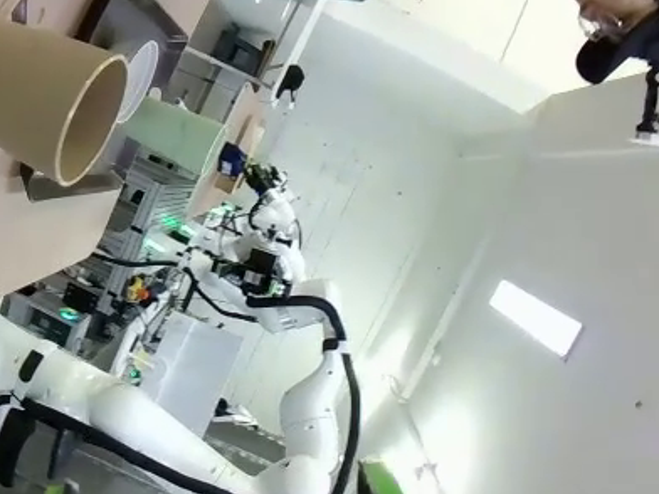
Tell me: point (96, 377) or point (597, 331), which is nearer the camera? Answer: point (96, 377)
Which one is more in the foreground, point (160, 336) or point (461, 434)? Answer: point (160, 336)
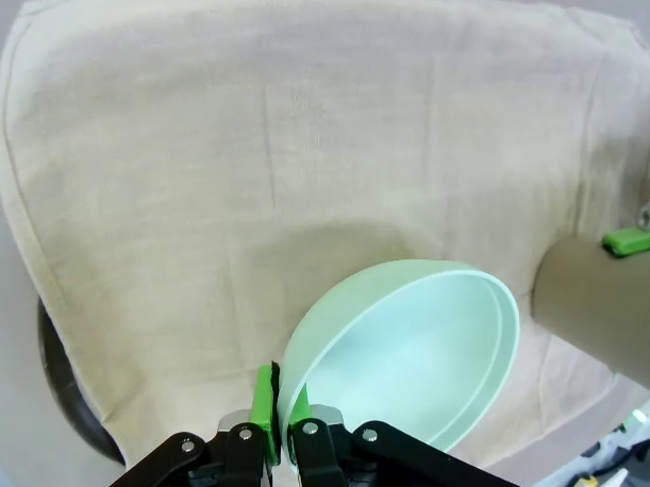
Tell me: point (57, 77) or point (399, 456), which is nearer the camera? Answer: point (399, 456)
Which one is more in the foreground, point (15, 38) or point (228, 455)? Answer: point (228, 455)
